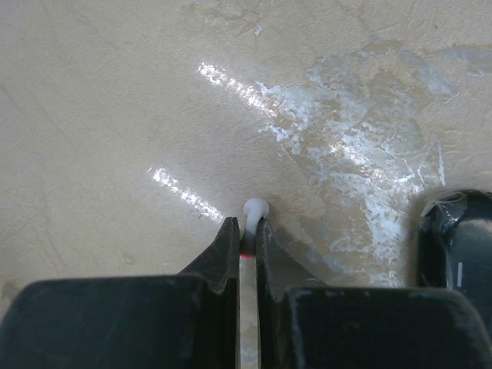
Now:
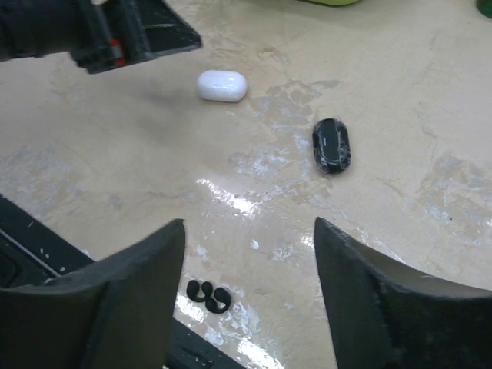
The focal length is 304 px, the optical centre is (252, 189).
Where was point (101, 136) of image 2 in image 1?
out of view
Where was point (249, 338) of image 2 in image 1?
out of view
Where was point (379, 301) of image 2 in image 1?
on the gripper
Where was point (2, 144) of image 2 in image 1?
out of view
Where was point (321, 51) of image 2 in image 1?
out of view
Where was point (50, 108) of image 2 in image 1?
out of view
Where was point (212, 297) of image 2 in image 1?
out of view
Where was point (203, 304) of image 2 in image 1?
out of view
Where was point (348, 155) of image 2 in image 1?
out of view
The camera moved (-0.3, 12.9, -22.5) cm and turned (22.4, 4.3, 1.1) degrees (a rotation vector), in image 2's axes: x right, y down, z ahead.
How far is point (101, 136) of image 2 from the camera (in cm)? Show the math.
Match in image 1: out of view, so can't triangulate
Depth by eye ≈ 40.8 cm
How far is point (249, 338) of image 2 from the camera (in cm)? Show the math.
Match in image 1: out of view, so can't triangulate
Depth by eye ≈ 29.7 cm
